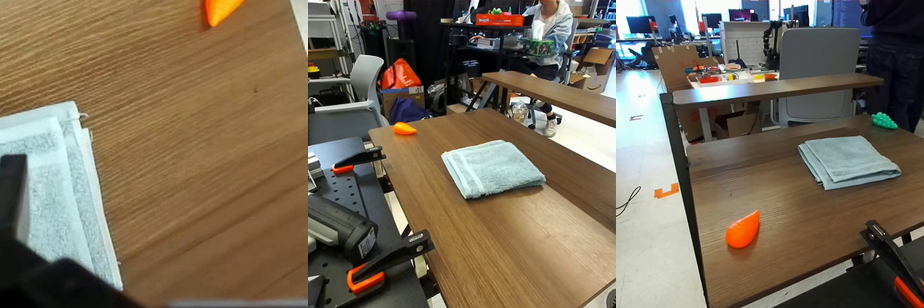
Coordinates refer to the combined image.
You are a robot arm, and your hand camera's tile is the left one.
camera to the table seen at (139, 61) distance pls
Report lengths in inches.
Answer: 20.2 in.
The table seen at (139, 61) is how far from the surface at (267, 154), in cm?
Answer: 16.1 cm.
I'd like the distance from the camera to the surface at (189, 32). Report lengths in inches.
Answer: 20.9 in.
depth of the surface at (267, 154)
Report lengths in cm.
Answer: 58.1 cm.
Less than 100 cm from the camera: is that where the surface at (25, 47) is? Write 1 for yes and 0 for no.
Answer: 1
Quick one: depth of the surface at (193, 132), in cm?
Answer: 54.5 cm.
